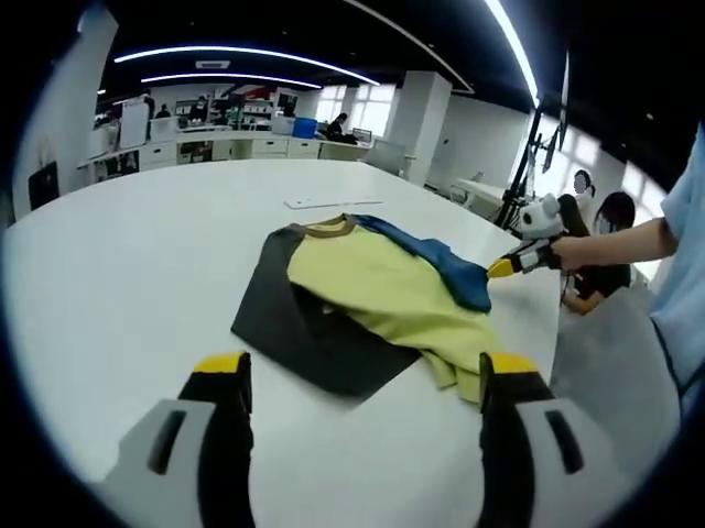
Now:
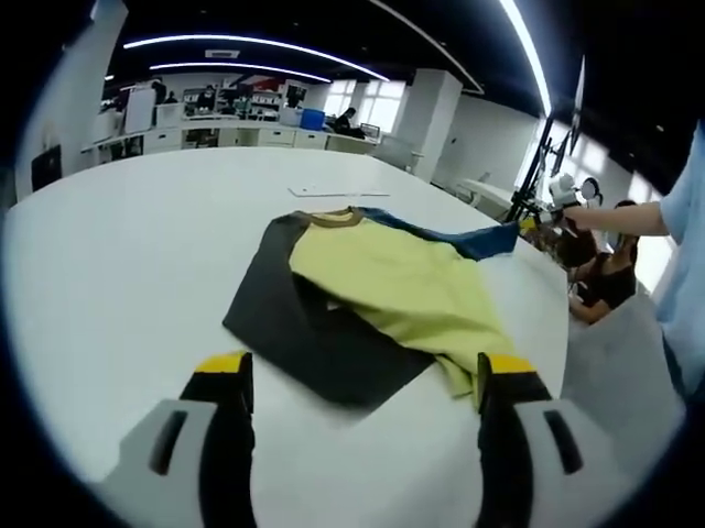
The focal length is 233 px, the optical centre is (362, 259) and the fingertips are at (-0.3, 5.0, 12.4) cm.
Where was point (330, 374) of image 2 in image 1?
[326, 369]
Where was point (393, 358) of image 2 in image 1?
[383, 354]
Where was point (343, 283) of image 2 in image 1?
[336, 289]
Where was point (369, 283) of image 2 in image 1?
[361, 288]
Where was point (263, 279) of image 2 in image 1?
[264, 290]
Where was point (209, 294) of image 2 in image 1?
[216, 304]
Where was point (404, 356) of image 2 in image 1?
[393, 353]
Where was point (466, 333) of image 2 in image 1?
[451, 331]
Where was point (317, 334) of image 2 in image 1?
[315, 336]
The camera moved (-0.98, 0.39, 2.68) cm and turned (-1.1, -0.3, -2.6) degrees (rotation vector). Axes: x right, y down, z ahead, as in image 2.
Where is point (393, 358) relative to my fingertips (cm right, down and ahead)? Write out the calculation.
In image 1: (383, 354)
Lens distortion: too large to triangulate
Depth ≈ 19.5 cm
Right of the camera ≈ 2.8 cm
Down from the camera ≈ 8.8 cm
From the fingertips = (right, down, depth) - fingertips = (2.8, 8.8, 19.5) - (-0.3, 5.0, 12.4) = (3.1, 3.8, 7.1) cm
Between the fingers? no
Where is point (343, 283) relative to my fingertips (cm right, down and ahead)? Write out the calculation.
In image 1: (336, 289)
Lens distortion: small
With the camera's turn undone = (336, 289) rotated by (1.1, 0.3, 2.6) degrees = (336, 283)
Shift in x = 336 - 343 = -7 px, too small to triangulate
Depth ≈ 25.5 cm
Right of the camera = (x - centre x) * depth / focal length = (343 - 362) * 25.5 / 233 = -2.1 cm
Down from the camera = (y - centre y) * depth / focal length = (283 - 259) * 25.5 / 233 = 2.6 cm
From the fingertips = (right, down, depth) - fingertips = (-2.1, 2.6, 25.5) - (-0.3, 5.0, 12.4) = (-1.8, -2.4, 13.1) cm
Between the fingers? no
